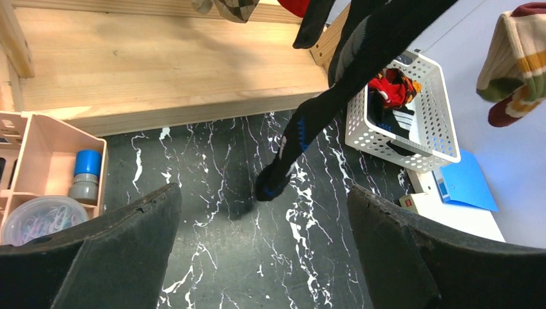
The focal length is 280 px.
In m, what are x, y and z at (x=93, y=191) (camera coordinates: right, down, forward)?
(-0.198, 0.039, 0.313)

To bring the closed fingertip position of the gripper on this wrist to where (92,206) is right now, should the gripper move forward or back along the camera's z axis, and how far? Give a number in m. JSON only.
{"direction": "forward", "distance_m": 0.149}

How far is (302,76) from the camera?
58.9 cm

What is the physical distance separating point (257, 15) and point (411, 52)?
1.220 ft

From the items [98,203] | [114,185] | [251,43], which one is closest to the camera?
[98,203]

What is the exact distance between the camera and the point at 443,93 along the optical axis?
0.623 meters

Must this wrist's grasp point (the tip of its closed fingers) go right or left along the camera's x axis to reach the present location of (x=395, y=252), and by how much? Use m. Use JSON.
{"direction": "right", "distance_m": 0.046}

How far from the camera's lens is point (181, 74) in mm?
462

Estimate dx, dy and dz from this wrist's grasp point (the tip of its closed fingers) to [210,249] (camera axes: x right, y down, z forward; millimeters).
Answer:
(-75, 106, 222)

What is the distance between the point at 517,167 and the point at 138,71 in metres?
0.855

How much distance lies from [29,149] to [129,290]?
258 millimetres

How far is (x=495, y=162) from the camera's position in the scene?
27.82 inches

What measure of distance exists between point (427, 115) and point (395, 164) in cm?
15.2

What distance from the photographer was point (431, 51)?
877mm

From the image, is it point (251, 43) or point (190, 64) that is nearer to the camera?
point (190, 64)

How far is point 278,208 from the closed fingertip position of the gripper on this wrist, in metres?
0.298

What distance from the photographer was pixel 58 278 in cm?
6.2

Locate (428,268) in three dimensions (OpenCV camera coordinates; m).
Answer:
(0.044, 0.030, 0.075)

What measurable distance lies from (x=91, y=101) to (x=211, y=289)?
302 millimetres

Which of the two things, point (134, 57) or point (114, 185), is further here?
point (134, 57)

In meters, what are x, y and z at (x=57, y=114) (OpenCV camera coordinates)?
(-0.238, -0.049, 0.311)

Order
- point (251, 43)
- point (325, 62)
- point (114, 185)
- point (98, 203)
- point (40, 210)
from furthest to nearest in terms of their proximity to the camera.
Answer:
point (325, 62), point (251, 43), point (114, 185), point (98, 203), point (40, 210)

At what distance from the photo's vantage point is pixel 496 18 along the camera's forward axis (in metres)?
0.717

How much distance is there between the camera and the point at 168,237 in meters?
0.130

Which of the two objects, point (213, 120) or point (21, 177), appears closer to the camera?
point (21, 177)

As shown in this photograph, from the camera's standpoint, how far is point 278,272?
39.6 centimetres

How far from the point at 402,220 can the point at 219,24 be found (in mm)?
556
